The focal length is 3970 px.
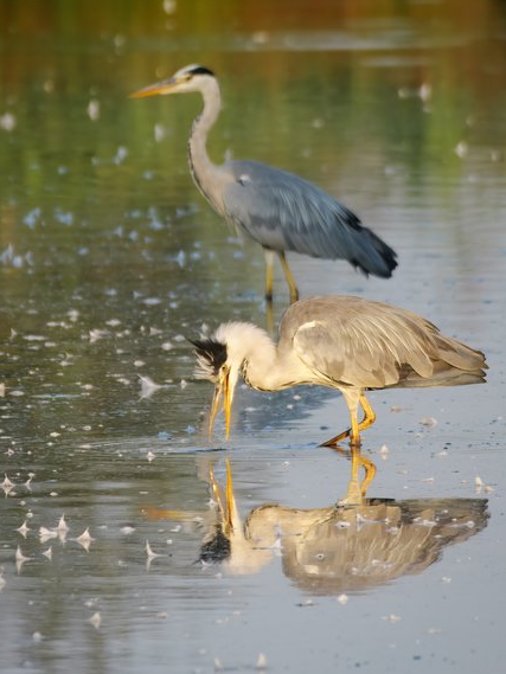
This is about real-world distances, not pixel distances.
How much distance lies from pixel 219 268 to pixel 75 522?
534 inches

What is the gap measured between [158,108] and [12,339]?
24.3 meters

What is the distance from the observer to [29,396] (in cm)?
2197

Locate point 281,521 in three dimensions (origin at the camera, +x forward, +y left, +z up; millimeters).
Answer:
(16924, -121, -788)

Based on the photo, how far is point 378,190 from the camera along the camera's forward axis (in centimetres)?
3728

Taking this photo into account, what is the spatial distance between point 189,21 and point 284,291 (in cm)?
3837

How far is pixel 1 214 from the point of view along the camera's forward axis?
34.8 m

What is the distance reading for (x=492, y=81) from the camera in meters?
53.4

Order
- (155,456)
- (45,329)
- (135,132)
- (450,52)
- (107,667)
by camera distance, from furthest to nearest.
(450,52) → (135,132) → (45,329) → (155,456) → (107,667)

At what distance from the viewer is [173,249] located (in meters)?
31.6

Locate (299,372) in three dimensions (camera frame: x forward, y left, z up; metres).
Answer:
(19.66, -0.23, -0.18)

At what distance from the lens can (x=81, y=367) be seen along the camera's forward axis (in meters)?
23.4

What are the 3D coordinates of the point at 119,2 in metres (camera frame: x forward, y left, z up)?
(72.80, 2.46, 6.13)

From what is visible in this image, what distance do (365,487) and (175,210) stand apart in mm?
17259

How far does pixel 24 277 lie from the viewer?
96.4 ft

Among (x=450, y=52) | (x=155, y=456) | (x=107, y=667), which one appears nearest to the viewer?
(x=107, y=667)

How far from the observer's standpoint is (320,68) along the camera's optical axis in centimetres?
5480

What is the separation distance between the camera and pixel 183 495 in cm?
1786

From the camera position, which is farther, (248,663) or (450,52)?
(450,52)

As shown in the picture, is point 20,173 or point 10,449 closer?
point 10,449

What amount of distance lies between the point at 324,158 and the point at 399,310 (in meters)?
21.3

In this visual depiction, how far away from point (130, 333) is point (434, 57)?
3236 centimetres

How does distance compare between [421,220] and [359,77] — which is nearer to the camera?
[421,220]
